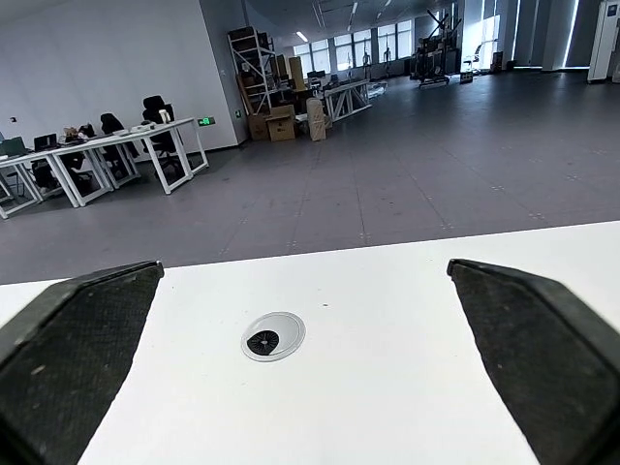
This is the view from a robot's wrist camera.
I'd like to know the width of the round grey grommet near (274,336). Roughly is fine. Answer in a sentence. That'd be about 61 mm.
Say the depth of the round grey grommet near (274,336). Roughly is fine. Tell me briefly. Around 277 mm.
